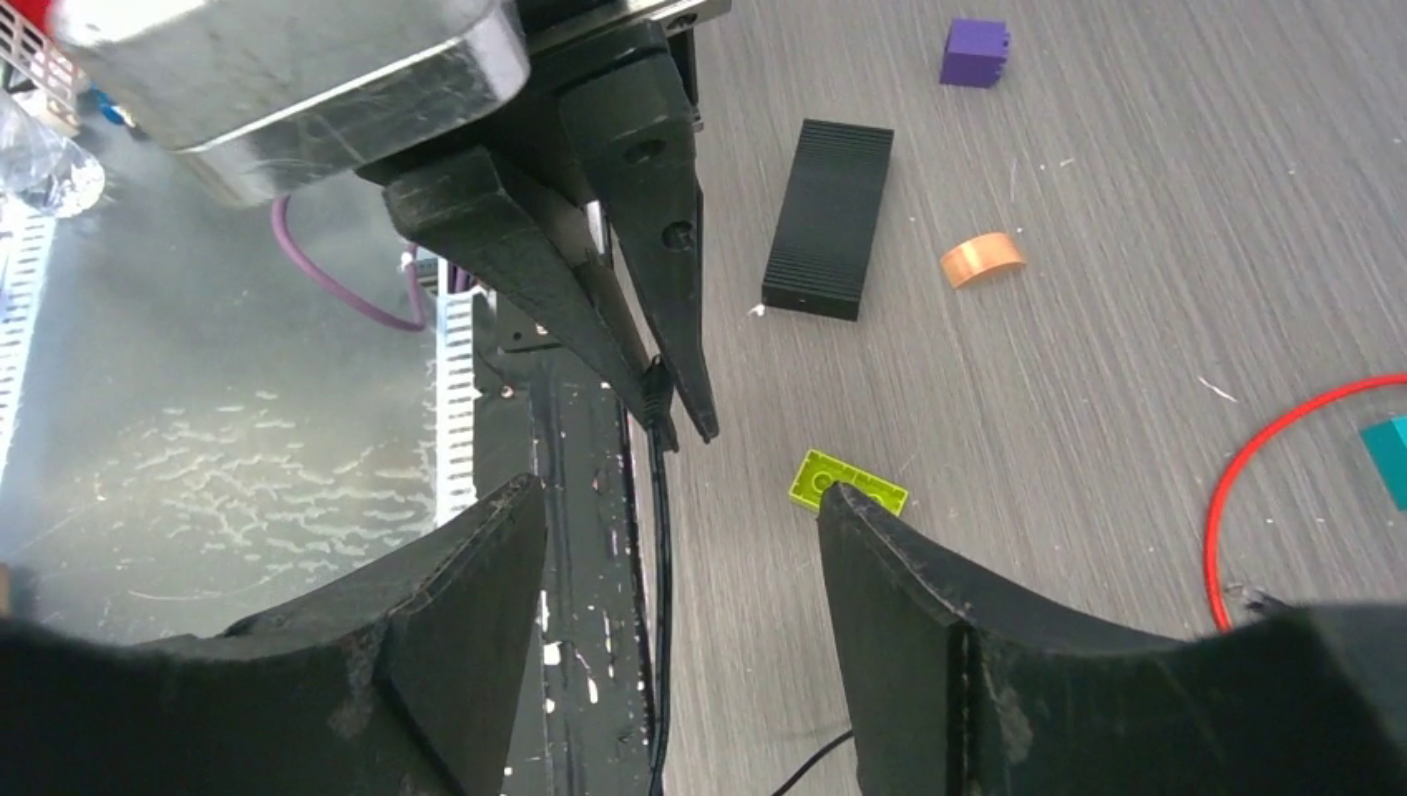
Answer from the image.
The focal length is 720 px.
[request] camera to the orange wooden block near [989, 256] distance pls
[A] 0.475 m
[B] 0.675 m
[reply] [A] 0.475 m
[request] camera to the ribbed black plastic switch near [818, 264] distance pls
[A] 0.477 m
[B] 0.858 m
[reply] [A] 0.477 m
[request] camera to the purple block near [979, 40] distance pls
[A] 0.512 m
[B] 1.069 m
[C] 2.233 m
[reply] [A] 0.512 m
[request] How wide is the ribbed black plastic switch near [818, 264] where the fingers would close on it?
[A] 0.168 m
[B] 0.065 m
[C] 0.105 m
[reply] [B] 0.065 m
